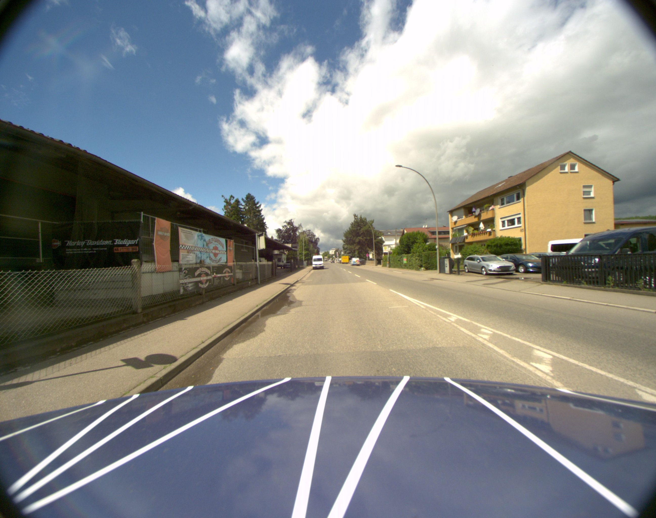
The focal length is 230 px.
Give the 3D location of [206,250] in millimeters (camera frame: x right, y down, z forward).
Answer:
(-5655, -518, 10623)

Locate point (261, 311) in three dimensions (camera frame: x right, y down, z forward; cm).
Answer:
(-231, 169, 785)

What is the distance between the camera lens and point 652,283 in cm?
748

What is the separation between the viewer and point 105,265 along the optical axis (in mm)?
6707

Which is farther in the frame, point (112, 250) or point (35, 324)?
point (112, 250)

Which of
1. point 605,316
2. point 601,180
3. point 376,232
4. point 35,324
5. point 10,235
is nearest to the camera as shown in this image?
point 35,324

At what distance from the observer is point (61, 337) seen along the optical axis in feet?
14.7

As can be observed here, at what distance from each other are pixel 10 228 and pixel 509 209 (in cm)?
3782

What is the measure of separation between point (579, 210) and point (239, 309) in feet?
117

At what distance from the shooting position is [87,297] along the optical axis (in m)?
6.73

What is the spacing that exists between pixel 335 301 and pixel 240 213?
65081 millimetres

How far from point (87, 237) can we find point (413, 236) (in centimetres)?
2714

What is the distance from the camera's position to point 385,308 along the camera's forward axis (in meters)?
7.50

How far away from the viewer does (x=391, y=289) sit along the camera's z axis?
39.3ft

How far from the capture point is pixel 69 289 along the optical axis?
6738 mm

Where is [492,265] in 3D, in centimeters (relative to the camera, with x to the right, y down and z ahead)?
(1141, 26, 1613)

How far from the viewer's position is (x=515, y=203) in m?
26.7

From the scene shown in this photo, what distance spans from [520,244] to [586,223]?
7.36m

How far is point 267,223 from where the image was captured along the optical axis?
69060 millimetres

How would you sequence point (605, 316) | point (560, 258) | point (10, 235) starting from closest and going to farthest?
point (605, 316) < point (10, 235) < point (560, 258)

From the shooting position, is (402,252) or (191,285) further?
(402,252)

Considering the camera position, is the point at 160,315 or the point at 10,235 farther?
the point at 10,235

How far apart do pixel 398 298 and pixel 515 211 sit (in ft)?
86.9
